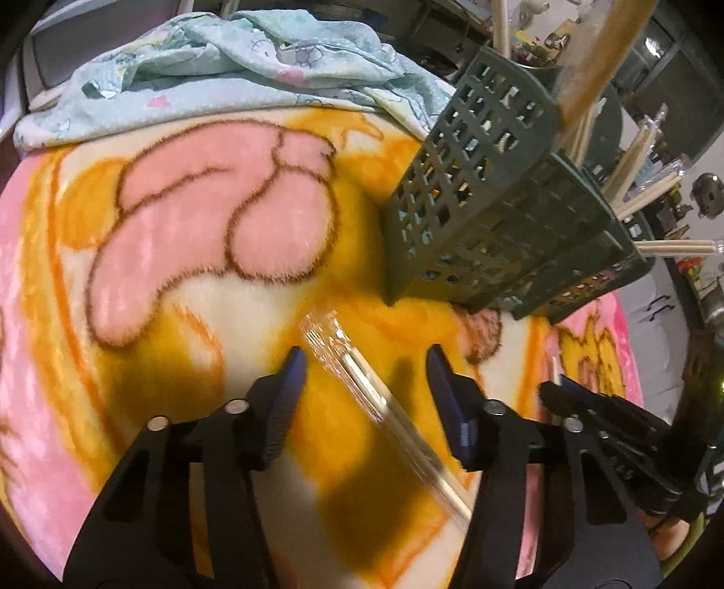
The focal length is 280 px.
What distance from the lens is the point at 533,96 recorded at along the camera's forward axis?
62 mm

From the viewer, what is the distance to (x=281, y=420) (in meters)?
0.08

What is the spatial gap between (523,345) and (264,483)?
18.3cm

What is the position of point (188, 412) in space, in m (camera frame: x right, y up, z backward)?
(-0.068, -0.048, -0.087)

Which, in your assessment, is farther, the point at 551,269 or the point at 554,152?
the point at 551,269

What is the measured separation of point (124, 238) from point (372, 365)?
14.0 cm

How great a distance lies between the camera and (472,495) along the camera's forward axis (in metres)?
0.11

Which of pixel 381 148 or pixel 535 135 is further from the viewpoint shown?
pixel 381 148

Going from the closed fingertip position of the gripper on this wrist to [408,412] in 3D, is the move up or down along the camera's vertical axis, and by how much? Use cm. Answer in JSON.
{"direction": "down", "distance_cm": 2.4}

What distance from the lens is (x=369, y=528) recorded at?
89 mm

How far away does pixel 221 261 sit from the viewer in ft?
0.39

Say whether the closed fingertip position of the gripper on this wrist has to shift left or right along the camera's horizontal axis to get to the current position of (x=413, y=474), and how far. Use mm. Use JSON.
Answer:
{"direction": "right", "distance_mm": 25}

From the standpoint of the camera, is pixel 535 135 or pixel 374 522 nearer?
pixel 535 135

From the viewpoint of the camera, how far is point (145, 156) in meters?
0.12

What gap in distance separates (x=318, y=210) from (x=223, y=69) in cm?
18.5

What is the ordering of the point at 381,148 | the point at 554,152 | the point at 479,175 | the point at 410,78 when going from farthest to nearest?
the point at 410,78
the point at 381,148
the point at 479,175
the point at 554,152

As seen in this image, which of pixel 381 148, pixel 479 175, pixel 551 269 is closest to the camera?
pixel 479 175

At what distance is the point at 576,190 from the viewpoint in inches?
2.94

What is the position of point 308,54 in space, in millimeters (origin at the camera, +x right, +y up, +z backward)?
(-51, 226, -196)

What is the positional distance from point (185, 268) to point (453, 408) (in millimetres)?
124

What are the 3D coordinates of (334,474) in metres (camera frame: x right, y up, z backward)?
(-0.012, -0.077, -0.097)

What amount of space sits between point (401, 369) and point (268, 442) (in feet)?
0.26

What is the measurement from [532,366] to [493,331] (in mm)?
48

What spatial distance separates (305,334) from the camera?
0.395ft

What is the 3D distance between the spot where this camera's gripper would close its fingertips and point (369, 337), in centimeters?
1.2

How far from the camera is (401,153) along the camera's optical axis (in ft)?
0.71

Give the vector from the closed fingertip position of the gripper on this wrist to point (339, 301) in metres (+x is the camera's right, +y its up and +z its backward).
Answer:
(-0.010, 0.029, -0.004)
